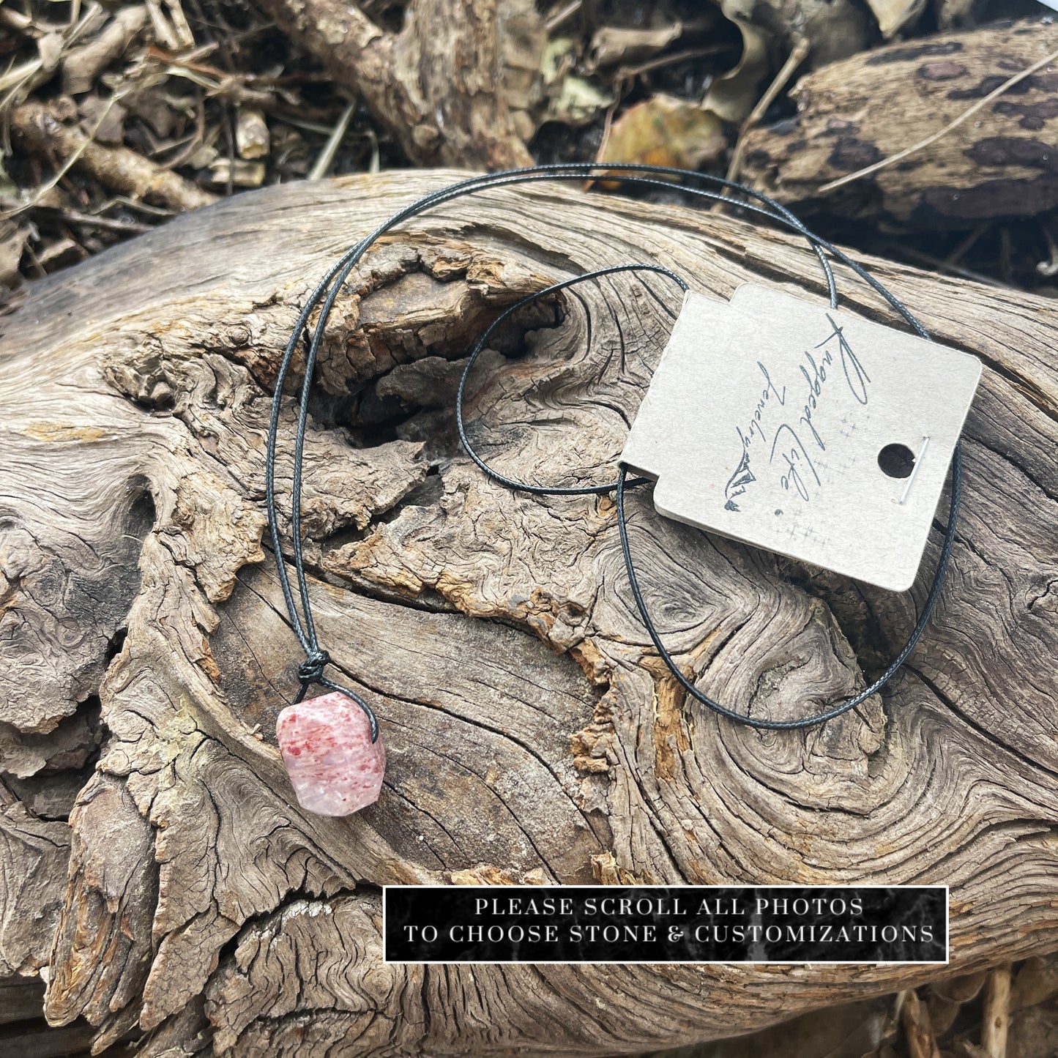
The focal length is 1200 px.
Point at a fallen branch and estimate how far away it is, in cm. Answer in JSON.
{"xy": [104, 159], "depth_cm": 31.2}
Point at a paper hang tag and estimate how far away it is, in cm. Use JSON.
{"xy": [802, 430], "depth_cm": 22.8}
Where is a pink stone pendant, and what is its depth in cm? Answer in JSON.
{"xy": [332, 755], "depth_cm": 20.9}
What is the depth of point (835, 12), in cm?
28.9
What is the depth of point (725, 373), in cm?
23.2
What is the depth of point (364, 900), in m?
0.218
